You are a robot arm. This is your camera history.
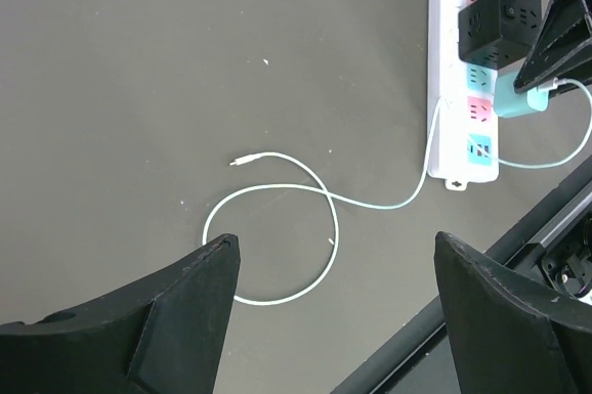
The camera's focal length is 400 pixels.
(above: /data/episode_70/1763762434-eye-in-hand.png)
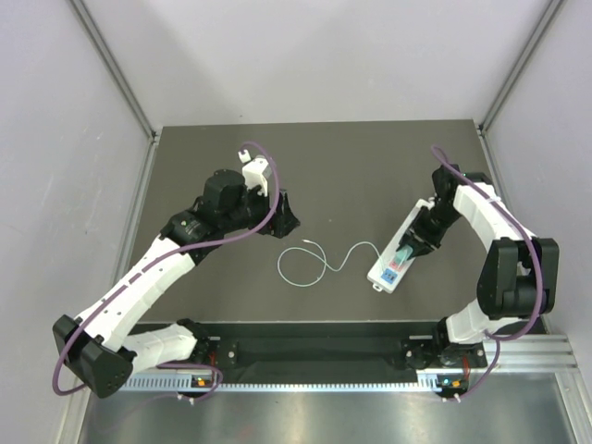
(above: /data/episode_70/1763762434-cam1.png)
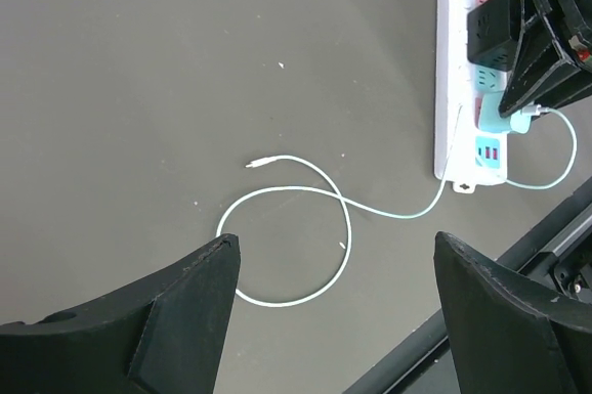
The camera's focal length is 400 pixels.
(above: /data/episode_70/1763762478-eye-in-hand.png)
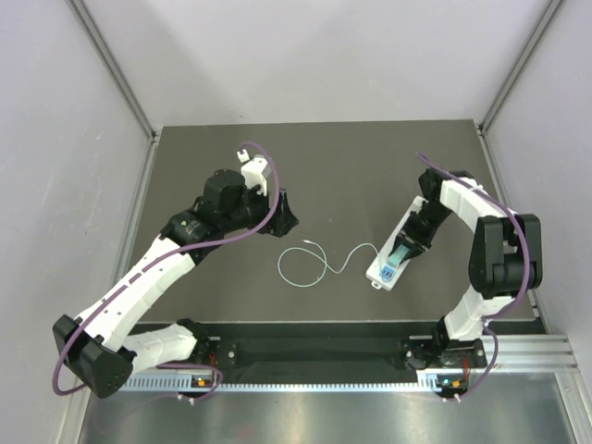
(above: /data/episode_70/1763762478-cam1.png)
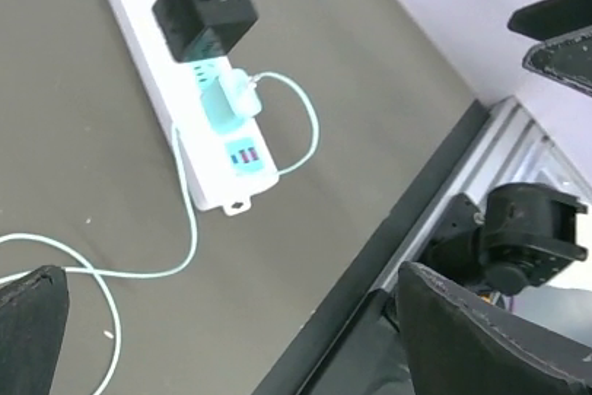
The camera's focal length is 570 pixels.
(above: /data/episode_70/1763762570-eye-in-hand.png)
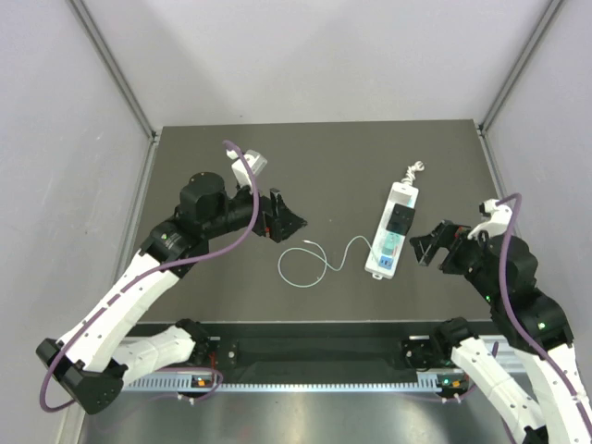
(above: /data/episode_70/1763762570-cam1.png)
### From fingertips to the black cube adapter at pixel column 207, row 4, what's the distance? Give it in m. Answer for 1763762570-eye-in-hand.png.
0.360 m.

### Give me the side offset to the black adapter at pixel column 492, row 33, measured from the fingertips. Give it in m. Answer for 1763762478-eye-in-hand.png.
0.157 m to the right.

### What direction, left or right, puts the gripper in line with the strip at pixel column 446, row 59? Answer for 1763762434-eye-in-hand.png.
Right.

